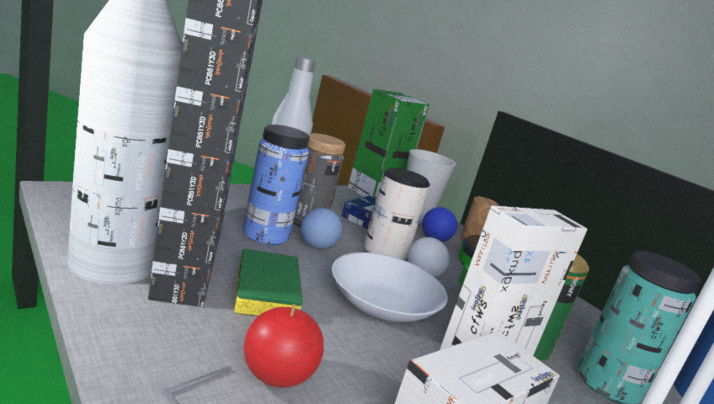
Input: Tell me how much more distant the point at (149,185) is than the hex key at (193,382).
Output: 8.5 centimeters.
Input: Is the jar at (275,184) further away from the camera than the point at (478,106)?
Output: Nope.
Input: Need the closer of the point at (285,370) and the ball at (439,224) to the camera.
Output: The point at (285,370).
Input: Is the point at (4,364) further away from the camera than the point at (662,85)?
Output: Nope.
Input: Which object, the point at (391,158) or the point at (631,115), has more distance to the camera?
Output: The point at (631,115).
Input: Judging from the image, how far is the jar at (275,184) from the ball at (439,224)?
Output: 29.0 centimeters.
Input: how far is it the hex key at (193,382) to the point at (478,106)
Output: 265.7 centimeters.
